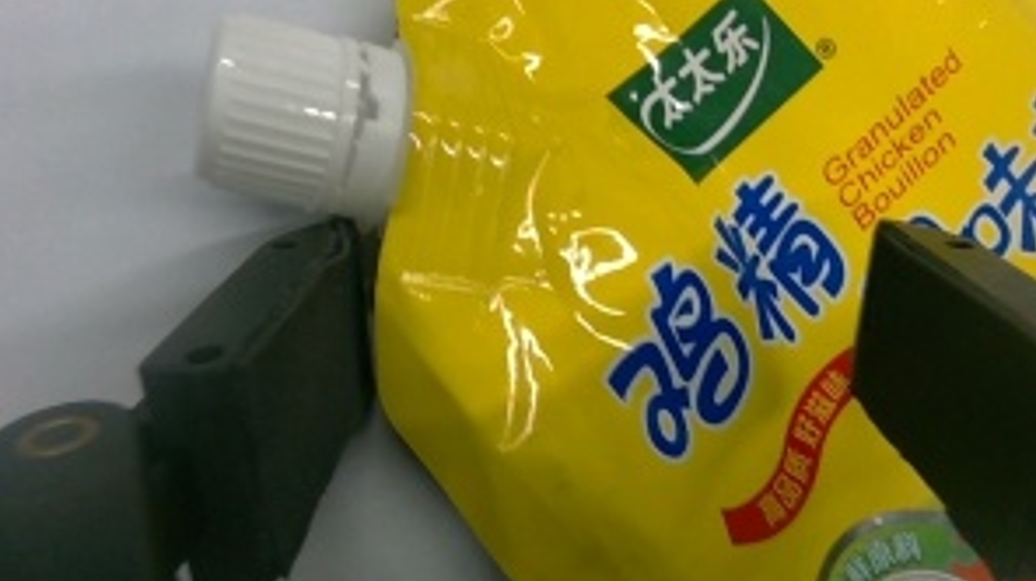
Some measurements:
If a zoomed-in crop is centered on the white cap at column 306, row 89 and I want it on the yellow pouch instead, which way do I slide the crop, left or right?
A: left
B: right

B

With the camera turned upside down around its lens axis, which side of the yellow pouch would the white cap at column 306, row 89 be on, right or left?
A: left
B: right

B

